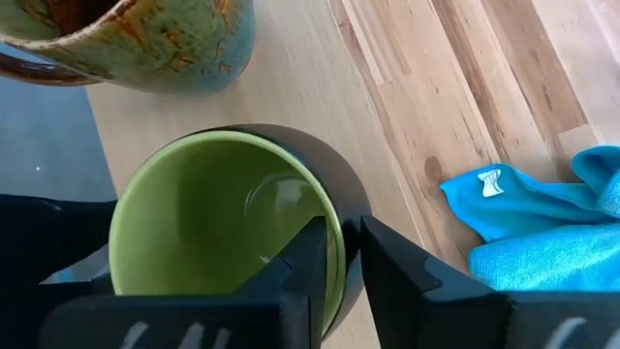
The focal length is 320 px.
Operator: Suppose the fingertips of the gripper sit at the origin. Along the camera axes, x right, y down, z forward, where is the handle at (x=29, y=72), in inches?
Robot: -6.9, -3.0, 2.7
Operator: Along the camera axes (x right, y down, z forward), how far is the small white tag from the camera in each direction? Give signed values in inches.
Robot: 6.9, 0.1, 12.5
